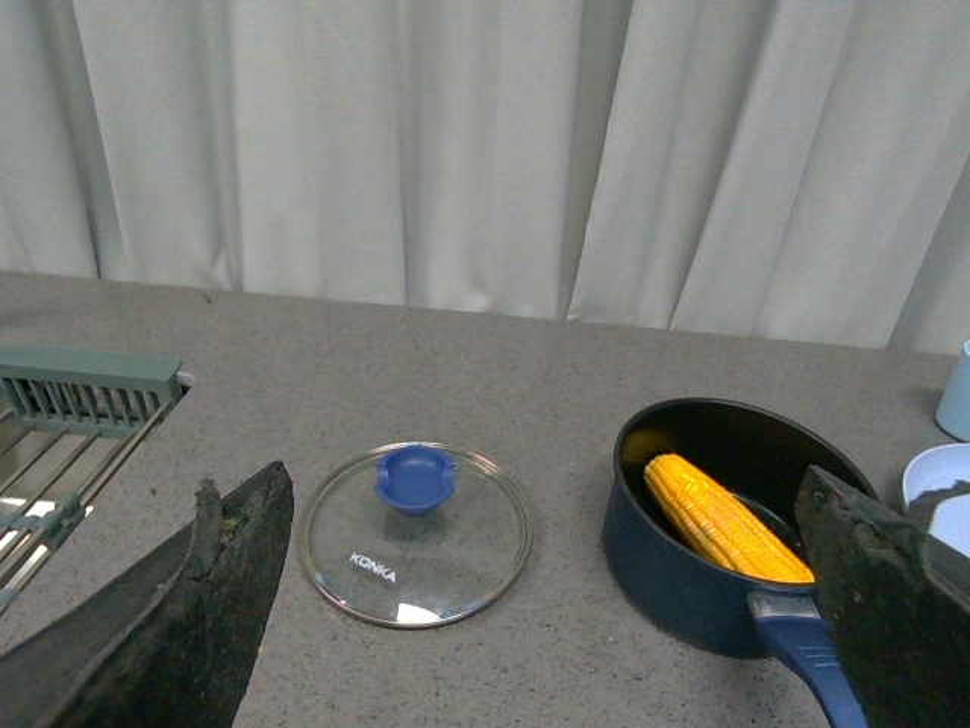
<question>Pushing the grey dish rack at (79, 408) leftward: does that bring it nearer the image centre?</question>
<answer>no</answer>
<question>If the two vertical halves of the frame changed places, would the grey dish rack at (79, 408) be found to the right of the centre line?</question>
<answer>yes</answer>
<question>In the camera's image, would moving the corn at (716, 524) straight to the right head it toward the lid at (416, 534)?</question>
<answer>no</answer>
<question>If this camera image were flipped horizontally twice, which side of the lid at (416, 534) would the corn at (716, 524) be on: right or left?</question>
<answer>right</answer>
